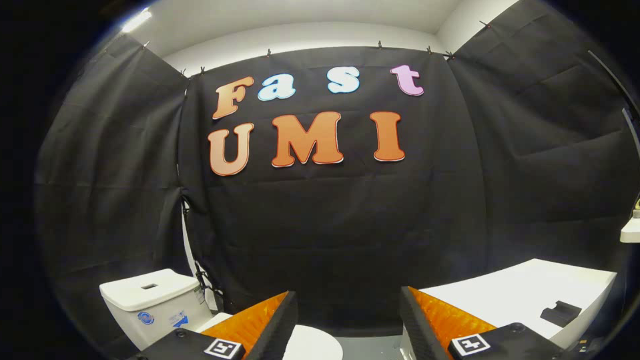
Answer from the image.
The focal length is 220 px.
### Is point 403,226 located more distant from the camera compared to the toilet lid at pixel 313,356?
Yes

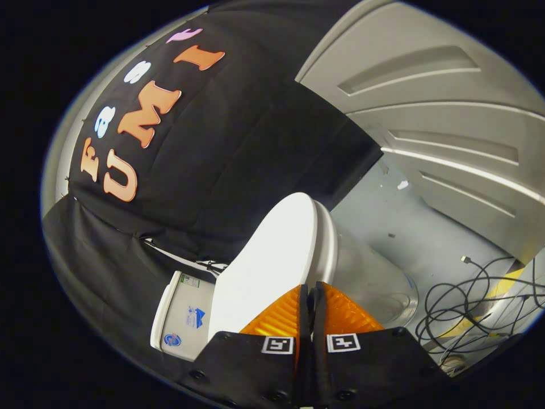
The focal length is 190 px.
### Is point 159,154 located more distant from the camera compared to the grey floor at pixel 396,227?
Yes

